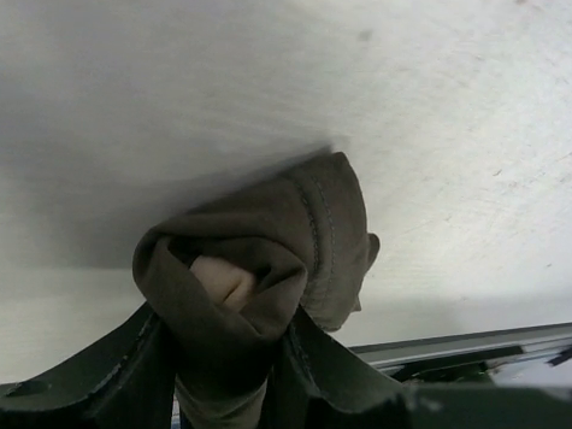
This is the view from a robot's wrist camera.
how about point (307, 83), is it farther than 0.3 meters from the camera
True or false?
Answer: False
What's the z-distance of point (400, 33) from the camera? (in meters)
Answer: Around 0.112 meters
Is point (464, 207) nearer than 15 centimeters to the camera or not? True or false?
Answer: False
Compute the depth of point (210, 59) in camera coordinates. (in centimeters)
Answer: Around 9.8 centimeters
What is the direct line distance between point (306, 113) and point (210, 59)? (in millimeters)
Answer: Around 32 millimeters
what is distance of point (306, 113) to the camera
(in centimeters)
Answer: Around 12.1 centimeters
